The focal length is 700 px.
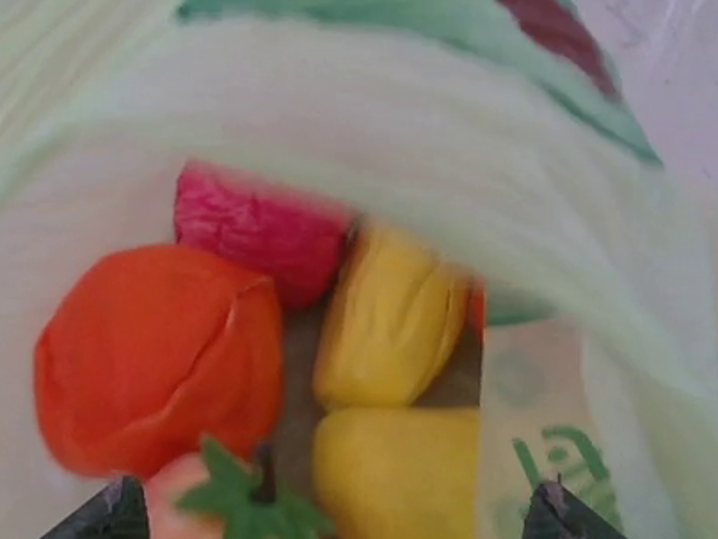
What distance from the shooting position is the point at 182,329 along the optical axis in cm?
18.7

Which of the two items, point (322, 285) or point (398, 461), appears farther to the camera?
point (322, 285)

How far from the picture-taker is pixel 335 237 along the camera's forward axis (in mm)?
235

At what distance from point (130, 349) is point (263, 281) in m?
0.045

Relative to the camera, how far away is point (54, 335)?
197 millimetres

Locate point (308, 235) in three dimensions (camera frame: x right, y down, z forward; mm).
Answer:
(-17, -11, 230)

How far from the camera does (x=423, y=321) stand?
0.230 m

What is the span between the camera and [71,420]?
0.604 ft

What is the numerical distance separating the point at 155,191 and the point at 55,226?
0.044 m

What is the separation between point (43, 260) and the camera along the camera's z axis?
0.915 feet

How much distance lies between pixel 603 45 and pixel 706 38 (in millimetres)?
57

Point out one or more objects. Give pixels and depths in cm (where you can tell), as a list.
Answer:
- fake fruits [150,356]: 18.4 cm
- plastic bag [34,72]

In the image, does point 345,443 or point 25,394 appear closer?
point 345,443

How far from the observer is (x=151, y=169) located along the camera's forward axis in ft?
1.015

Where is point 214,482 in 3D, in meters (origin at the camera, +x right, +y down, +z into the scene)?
(-0.036, 0.053, 0.173)

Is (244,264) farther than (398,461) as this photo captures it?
Yes

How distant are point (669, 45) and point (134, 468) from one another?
0.337 meters

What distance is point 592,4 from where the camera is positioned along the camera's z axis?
391 millimetres
